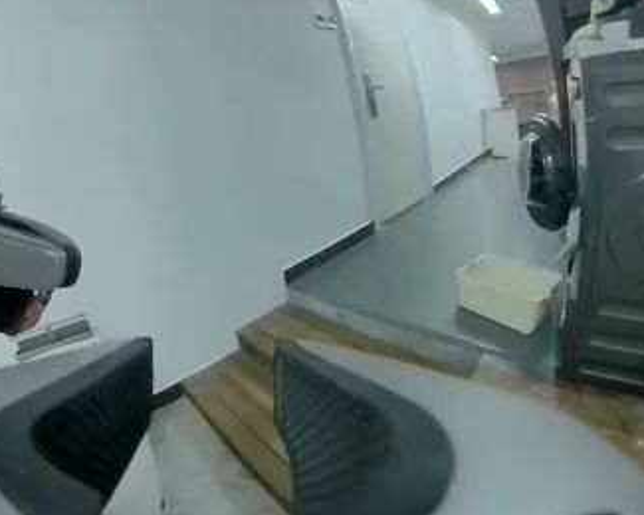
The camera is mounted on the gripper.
Determine whether the spot at pixel column 30, row 272 is located at a distance greater than 6 cm from the camera.
=> Yes.
In terms of distance to the camera, which is greater: the spot at pixel column 323, row 220 or the spot at pixel column 213, row 92?
=> Farther: the spot at pixel column 323, row 220
How much further from the camera does the spot at pixel column 64, row 302 appear to be than the spot at pixel column 361, row 377?
=> Around 74.1 cm deeper.
Which sits closer to the camera, the spot at pixel column 351, row 165 or the spot at pixel column 288, row 111, in this frame?
=> That's the spot at pixel column 288, row 111.
If I drew a straight line from the spot at pixel column 323, row 220 to the spot at pixel column 64, row 302, how long would it be?
=> That's roughly 143.7 cm.
Compute the norm of the vector from the spot at pixel column 30, row 272 to the spot at pixel column 351, row 165.
=> Around 200.9 cm.
